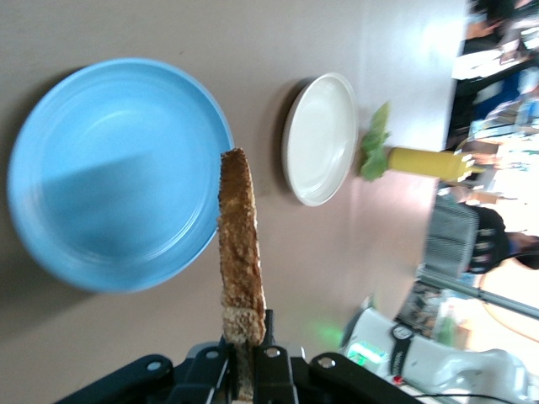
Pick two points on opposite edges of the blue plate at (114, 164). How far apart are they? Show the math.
True span ≈ 19.3 cm
Edge pixels: (94, 291), (139, 59)
Span in pixels = √((139 - 94)² + (291 - 59)²) = 236 px
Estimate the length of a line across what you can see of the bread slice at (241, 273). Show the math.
True span ≈ 1.4 cm
Edge pixels: (222, 275), (260, 273)
Span in pixels = √((260 - 222)² + (275 - 273)²) = 38 px
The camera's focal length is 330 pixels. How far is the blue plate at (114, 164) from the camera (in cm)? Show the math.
Depth = focal length × true span / span in pixels = 330 × 19.3 / 236 = 27.0 cm
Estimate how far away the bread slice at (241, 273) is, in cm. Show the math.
Depth = focal length × true span / span in pixels = 330 × 1.4 / 38 = 12.2 cm
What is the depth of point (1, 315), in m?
0.24
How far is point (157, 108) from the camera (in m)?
0.30
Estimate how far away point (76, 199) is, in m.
0.26
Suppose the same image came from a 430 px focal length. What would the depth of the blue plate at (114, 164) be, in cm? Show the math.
Depth = focal length × true span / span in pixels = 430 × 19.3 / 236 = 35.2 cm
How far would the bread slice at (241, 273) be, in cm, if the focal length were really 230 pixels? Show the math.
Depth = focal length × true span / span in pixels = 230 × 1.4 / 38 = 8.5 cm
